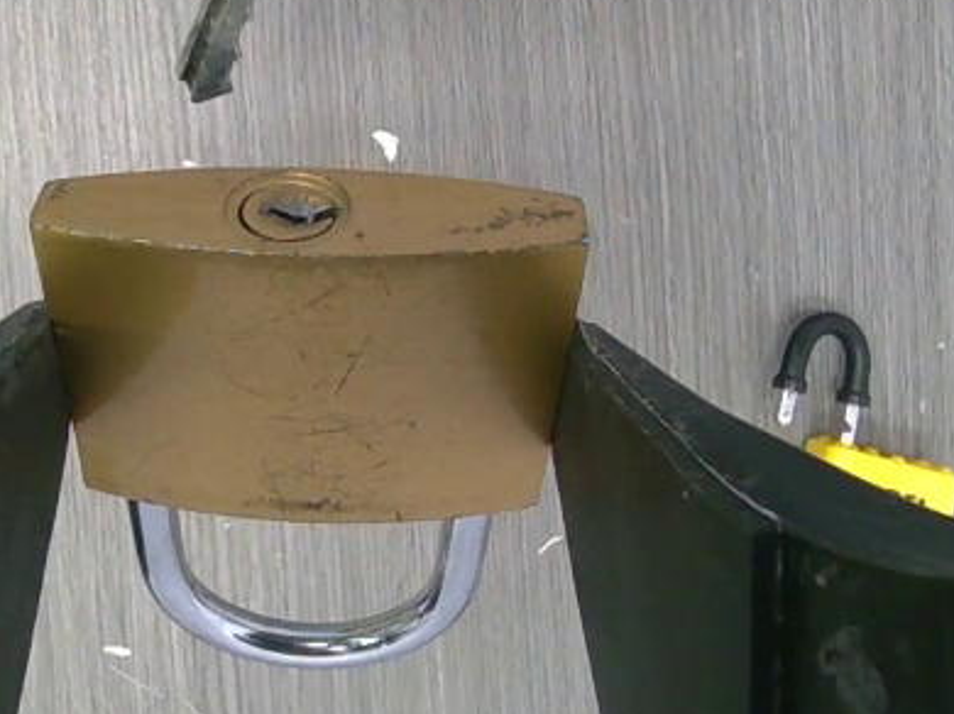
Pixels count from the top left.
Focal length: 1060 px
> Teleop here, how wide is the brass padlock so I can set the jaws?
~6.4 cm.
> How far does the keyhole lie from the point of view of this shot?
~12.8 cm.
